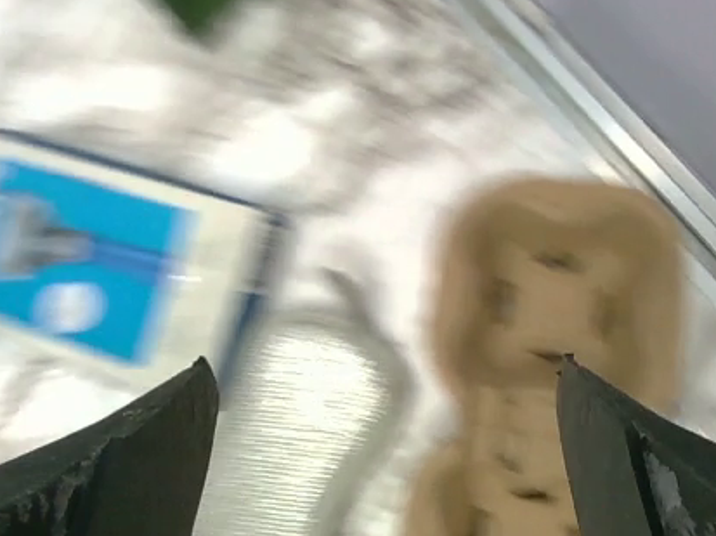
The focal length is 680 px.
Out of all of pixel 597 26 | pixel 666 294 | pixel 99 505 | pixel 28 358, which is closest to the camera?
pixel 99 505

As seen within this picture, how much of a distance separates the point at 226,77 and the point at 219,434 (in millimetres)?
209

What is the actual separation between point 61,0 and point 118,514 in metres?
0.44

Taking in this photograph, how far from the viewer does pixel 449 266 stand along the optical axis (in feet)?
1.00

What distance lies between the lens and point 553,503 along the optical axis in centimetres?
30.4

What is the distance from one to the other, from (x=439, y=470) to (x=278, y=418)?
0.348 ft

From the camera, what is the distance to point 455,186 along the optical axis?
1.231ft

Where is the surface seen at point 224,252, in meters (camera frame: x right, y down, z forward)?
(-0.070, -0.008, 0.369)

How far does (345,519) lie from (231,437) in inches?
2.98

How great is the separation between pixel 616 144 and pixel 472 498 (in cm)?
20.0

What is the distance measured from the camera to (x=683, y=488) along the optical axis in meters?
0.08

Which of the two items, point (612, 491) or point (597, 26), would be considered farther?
point (597, 26)

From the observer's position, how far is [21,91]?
45.2 cm

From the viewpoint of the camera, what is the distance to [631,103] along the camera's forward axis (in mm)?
359

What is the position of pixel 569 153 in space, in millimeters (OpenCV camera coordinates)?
(115, -62, 363)

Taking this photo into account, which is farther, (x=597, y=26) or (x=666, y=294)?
(x=597, y=26)

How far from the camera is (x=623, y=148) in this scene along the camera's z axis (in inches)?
14.11

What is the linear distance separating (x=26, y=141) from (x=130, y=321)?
0.13 metres

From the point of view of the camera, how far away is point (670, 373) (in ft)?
0.95

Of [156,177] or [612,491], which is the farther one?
[156,177]

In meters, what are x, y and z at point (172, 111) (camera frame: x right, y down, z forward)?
(-0.111, -0.094, 0.424)

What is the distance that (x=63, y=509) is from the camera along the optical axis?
0.09 m

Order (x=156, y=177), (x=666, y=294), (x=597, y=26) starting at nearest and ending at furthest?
1. (x=666, y=294)
2. (x=597, y=26)
3. (x=156, y=177)
